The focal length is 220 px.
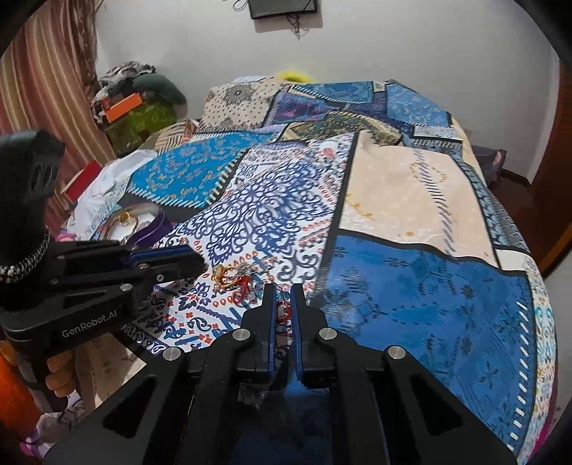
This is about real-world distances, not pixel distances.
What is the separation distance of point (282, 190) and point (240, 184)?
0.112 metres

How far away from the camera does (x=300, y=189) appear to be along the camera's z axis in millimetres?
198

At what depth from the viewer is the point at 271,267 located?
0.483ft

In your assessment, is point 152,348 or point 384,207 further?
point 384,207

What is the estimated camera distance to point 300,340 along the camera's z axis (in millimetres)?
72

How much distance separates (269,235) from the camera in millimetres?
166

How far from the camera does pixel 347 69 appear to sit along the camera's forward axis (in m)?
1.065

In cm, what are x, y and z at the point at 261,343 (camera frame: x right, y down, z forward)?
(-0.8, 3.9, 7.2)

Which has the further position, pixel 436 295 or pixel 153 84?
pixel 153 84

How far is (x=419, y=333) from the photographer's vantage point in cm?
9.8

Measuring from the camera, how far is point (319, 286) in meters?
0.133

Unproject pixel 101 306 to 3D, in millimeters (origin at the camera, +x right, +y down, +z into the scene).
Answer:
(-87, 35, 73)

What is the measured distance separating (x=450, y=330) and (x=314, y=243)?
0.111 meters

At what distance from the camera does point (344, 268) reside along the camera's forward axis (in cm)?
13.9

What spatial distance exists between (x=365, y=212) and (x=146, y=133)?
1424 mm

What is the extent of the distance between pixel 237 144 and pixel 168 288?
12.86 inches

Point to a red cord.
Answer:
[282, 312]
